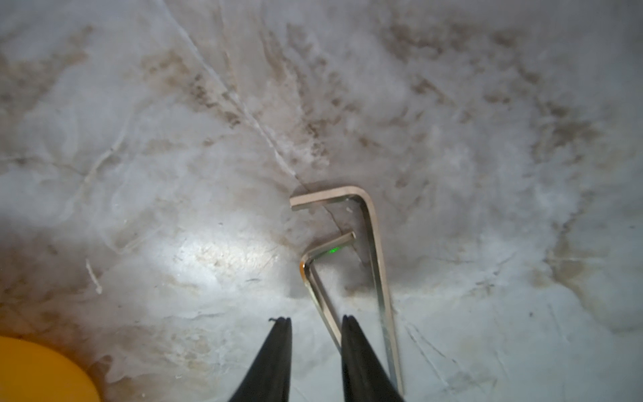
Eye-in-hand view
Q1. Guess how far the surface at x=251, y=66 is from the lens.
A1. 76 mm

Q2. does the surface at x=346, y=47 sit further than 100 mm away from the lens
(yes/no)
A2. no

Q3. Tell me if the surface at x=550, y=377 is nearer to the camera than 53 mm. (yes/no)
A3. no

